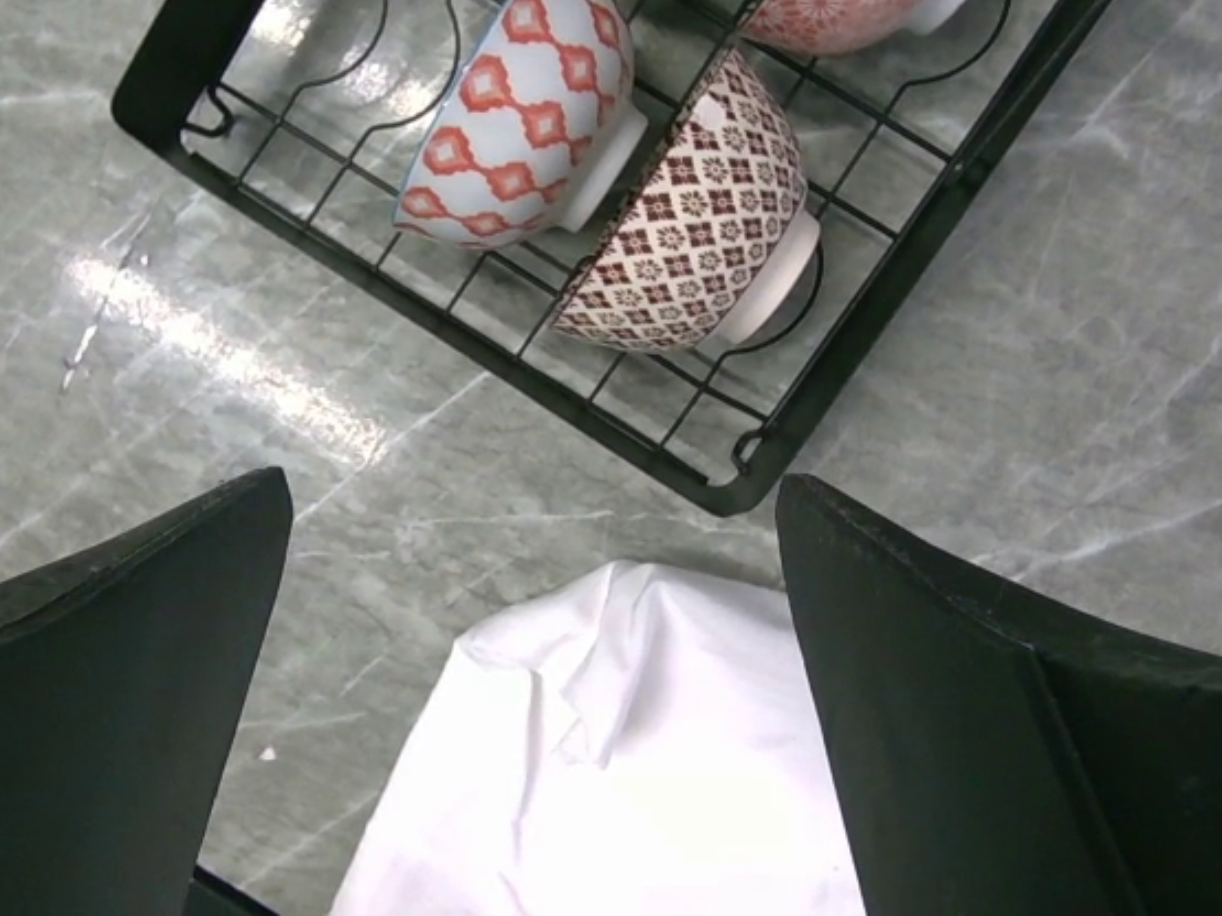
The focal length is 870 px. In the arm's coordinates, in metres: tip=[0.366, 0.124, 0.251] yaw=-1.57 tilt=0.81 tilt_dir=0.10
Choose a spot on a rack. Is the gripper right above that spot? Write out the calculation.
Rack: at (873, 331)
Going straight down, the gripper lands at: (612, 385)
Offset right in the image: about 0.100 m
Offset up in the image: about 0.025 m
Image right, in the arm's axes = (cos(yaw), sin(yaw)) = (cos(-1.57), sin(-1.57)) = (0.001, -1.000)
Image up, in the arm's axes = (-sin(yaw), cos(yaw)) = (1.000, 0.001)
Move = offset right * image right + offset up * image up = 0.100 * (0.001, -1.000) + 0.025 * (1.000, 0.001) = (0.025, -0.100) m
Goal = tip + move = (0.366, 0.124) + (0.025, -0.100) = (0.391, 0.024) m
Length of the move = sqrt(0.025^2 + (-0.100)^2) = 0.103 m
Lined up (within 0.02 m)? 0.103 >= 0.02, so no
